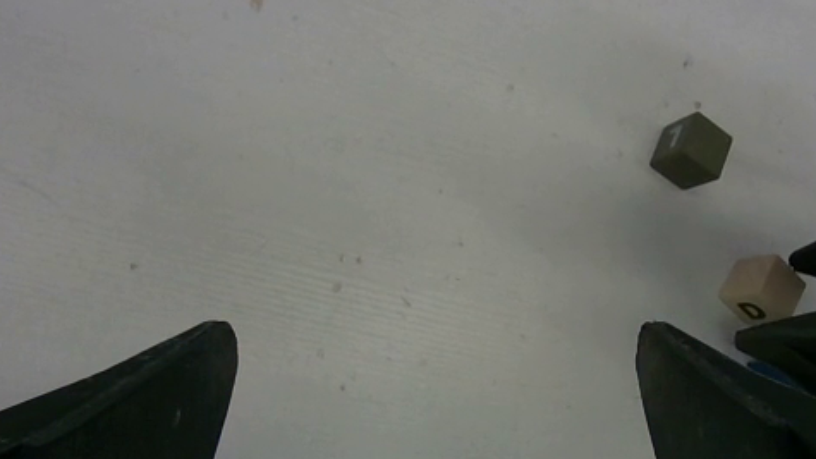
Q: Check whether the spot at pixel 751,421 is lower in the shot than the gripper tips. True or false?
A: True.
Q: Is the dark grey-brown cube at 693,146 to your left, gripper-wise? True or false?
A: False
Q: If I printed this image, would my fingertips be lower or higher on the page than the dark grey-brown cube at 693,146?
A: The fingertips are lower in the image.
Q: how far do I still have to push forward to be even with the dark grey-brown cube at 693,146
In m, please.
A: Roughly 0.213 metres ahead of the tips.
